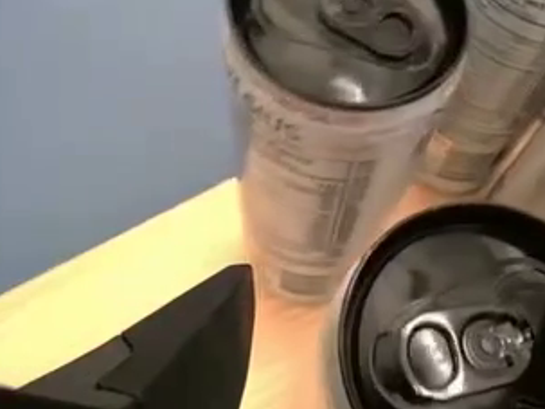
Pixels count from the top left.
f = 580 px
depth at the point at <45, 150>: 13.0 inches.
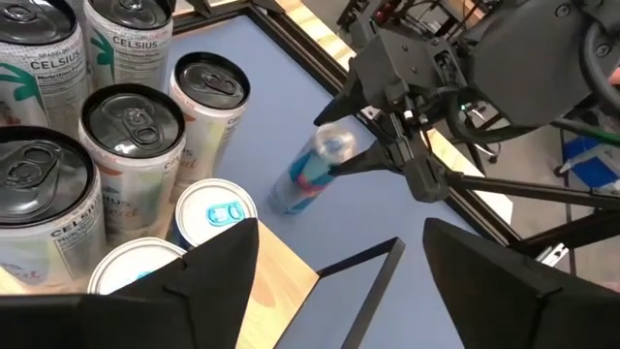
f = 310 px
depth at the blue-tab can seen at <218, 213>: 8.0 inches.
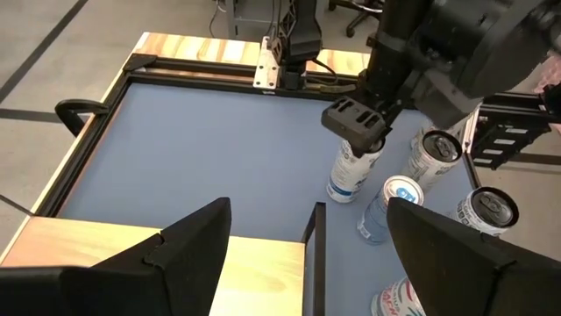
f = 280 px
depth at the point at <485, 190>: 13.6 inches.
